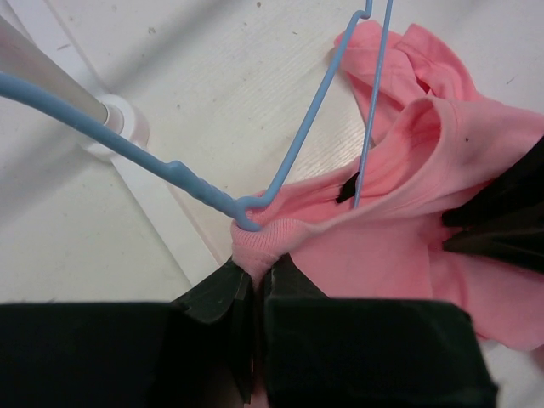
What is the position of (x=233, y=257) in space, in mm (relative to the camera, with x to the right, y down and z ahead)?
(-14, 16, 113)

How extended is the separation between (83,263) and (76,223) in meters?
0.04

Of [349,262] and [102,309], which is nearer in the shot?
[102,309]

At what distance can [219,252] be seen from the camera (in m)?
0.30

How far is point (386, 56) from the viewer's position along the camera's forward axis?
29.6 cm

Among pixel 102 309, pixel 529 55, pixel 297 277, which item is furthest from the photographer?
pixel 529 55

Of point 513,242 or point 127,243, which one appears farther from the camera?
point 127,243

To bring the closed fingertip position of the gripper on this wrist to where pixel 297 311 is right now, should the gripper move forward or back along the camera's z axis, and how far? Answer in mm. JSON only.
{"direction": "back", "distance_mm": 113}

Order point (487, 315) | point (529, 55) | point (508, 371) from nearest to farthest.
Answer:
1. point (487, 315)
2. point (508, 371)
3. point (529, 55)

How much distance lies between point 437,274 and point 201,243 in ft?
0.63

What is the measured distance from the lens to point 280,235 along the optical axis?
11.3cm

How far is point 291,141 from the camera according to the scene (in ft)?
1.00

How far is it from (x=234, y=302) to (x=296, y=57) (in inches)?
11.43

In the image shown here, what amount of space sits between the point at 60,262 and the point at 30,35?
0.21m

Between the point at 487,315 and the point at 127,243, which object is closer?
the point at 487,315

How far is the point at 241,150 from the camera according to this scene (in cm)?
30.6

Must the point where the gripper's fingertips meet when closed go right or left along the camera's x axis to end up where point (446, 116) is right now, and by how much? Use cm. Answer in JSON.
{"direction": "right", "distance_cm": 9.9}

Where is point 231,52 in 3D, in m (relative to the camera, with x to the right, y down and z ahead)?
(-0.041, -0.150, 0.317)

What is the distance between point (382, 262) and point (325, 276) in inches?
1.86

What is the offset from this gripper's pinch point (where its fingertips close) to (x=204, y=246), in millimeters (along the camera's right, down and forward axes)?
(-53, 16, 128)

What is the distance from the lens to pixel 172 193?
28.6cm

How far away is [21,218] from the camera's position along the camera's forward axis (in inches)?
11.88

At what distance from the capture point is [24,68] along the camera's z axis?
0.18 meters

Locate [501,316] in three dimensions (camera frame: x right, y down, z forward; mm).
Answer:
(167, 80, 242)

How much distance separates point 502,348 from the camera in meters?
0.28

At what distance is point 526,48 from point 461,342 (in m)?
0.40

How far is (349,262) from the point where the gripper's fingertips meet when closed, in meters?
0.11
